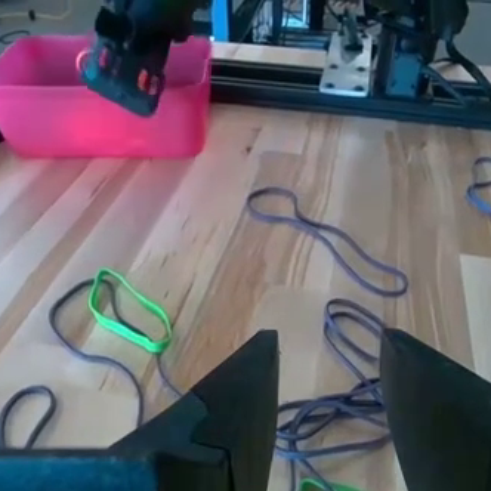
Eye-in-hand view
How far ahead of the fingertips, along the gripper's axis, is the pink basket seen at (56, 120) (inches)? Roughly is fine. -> 12 in
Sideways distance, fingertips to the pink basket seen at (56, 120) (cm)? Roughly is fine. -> 20 cm to the left
